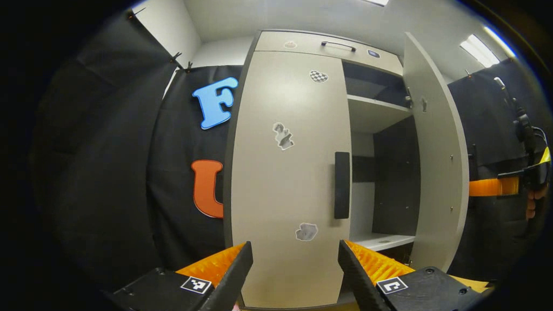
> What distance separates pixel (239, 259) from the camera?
10.9 centimeters
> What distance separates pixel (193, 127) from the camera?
77.0 centimeters
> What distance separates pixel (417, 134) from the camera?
36.0 centimeters
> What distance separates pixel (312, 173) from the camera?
31.3 centimeters
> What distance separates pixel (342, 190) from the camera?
27.8 centimeters
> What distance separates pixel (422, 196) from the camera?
31.6 centimeters
